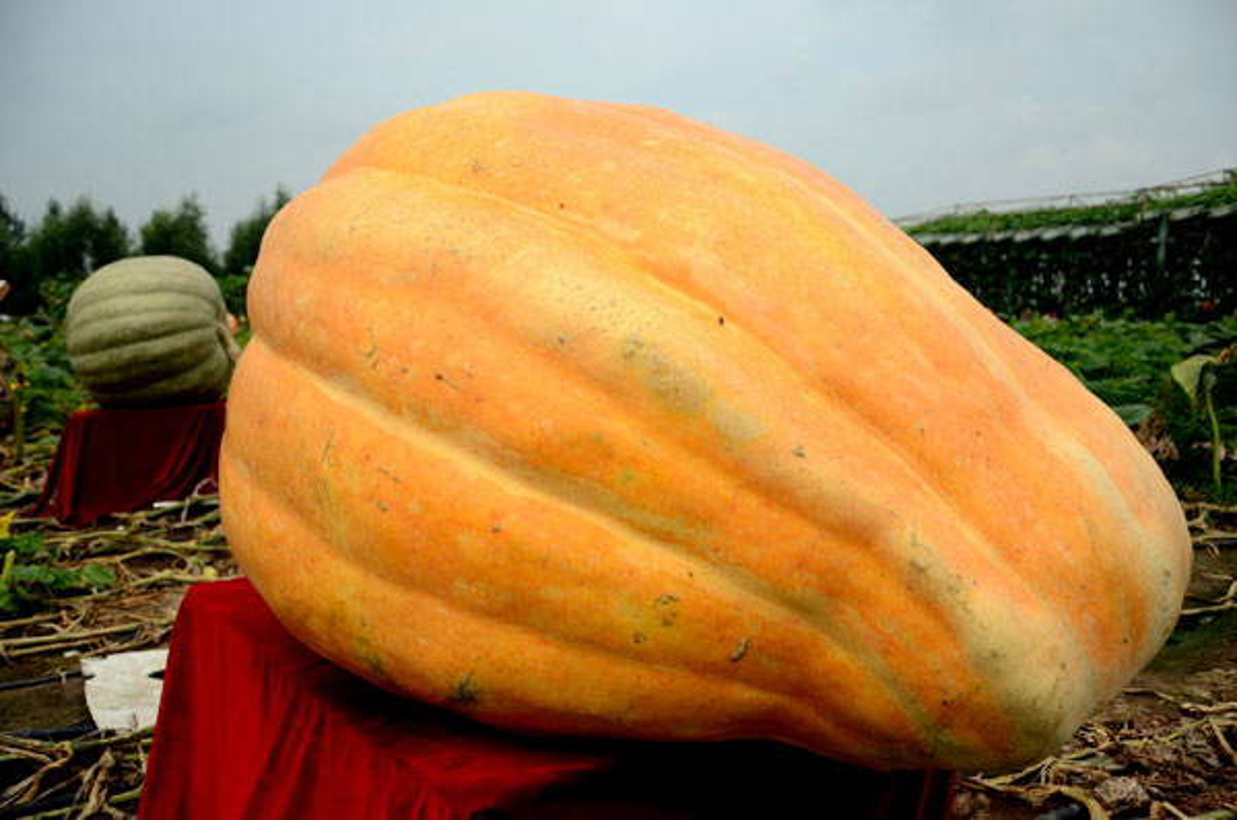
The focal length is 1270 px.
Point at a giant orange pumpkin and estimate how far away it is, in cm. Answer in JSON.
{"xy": [675, 448], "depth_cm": 152.8}
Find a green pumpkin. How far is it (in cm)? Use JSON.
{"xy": [151, 334], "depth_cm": 354.2}
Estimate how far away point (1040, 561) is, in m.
1.54
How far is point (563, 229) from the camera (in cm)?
158.6
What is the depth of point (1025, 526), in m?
1.54
